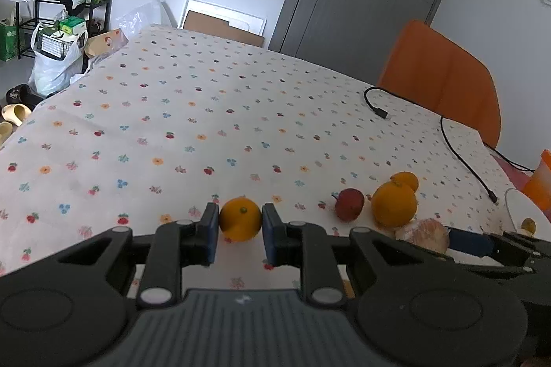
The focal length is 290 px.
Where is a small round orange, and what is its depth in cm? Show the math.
Position in the image: (239, 218)
Opposite edges: (240, 197), (240, 241)
Size in the image = 241 - 197 = 44 px
True size ≈ 2.2 cm
Depth = focal length · true size / size in the image = 290 · 2.2 / 44 = 14.5 cm
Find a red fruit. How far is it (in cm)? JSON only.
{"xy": [351, 200], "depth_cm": 20.1}
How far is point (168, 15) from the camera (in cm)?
155.1
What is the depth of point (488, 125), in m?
0.633
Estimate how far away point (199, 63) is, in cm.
35.3
